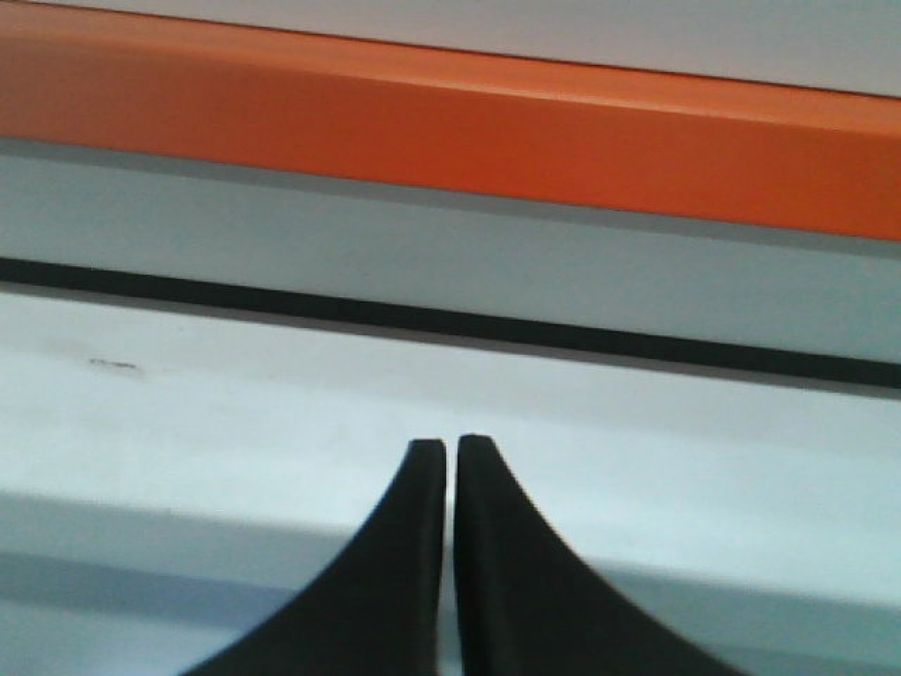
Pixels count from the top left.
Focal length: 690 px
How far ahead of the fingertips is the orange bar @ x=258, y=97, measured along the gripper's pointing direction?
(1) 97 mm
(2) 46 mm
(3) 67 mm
(2)
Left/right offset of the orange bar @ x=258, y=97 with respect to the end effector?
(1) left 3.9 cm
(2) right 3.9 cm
(1)
